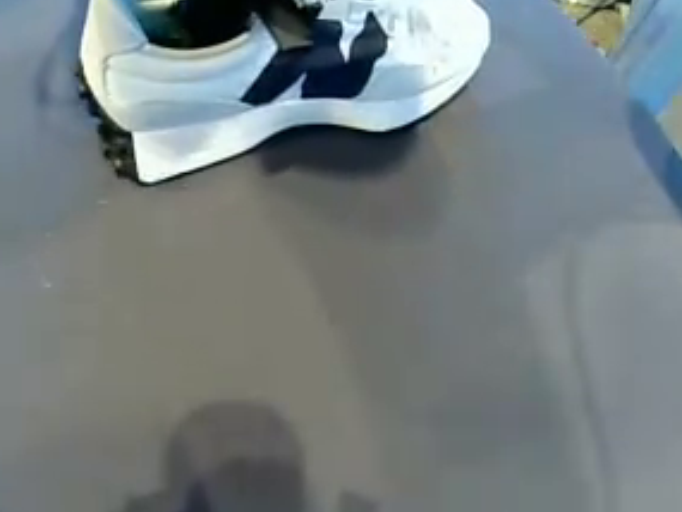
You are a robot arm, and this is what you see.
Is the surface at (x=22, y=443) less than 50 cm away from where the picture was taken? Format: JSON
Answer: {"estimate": true}
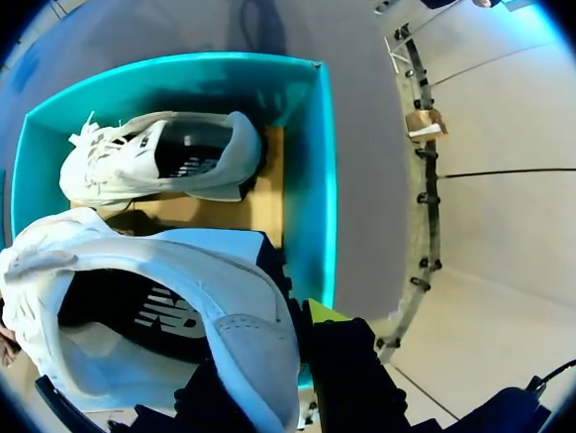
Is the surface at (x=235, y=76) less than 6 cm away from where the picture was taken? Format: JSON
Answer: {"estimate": false}
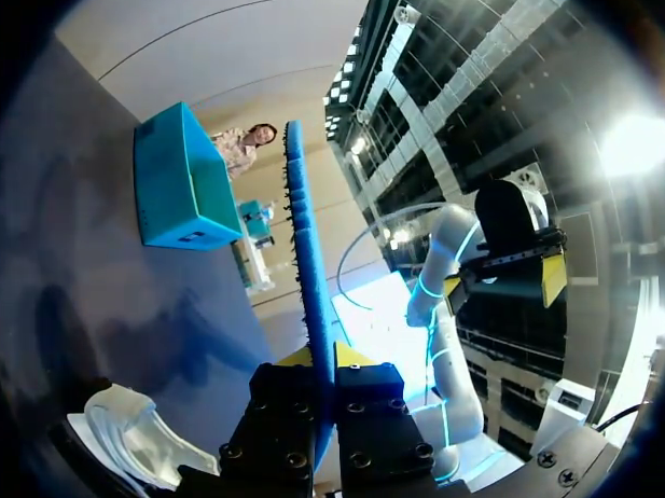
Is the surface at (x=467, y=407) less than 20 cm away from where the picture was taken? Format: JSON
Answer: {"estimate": false}
